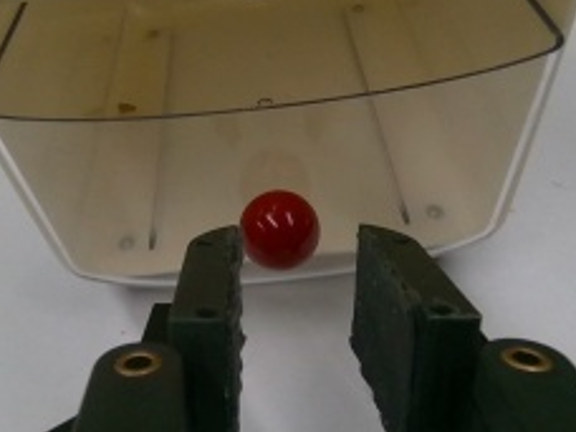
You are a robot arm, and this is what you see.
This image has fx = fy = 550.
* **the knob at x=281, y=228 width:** 1.4 cm
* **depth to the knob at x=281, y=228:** 9.9 cm
